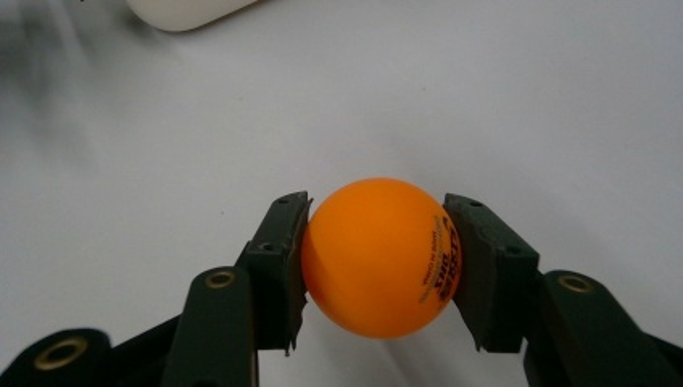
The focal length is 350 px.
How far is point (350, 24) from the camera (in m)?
0.229
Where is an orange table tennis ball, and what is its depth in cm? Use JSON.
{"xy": [380, 249], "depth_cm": 7.3}
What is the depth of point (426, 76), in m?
0.200
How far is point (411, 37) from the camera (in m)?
0.217
